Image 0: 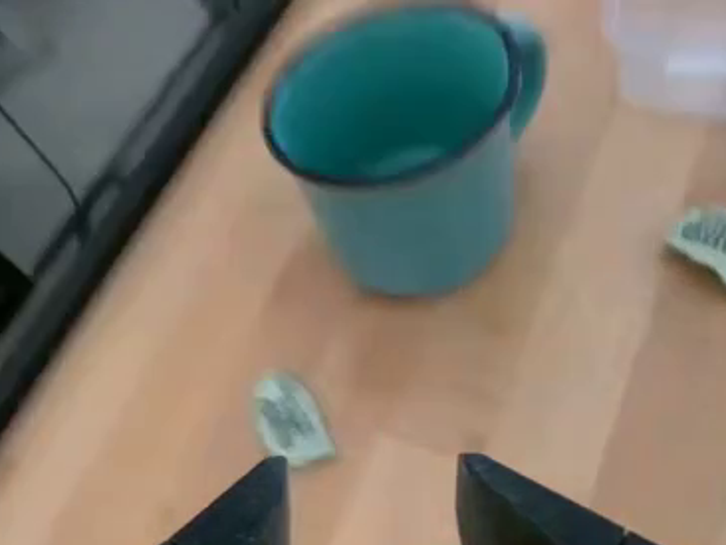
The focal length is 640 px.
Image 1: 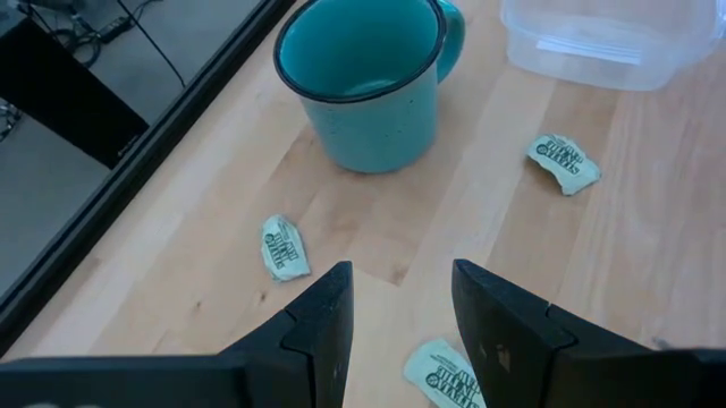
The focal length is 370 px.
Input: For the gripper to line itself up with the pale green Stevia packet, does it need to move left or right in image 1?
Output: right
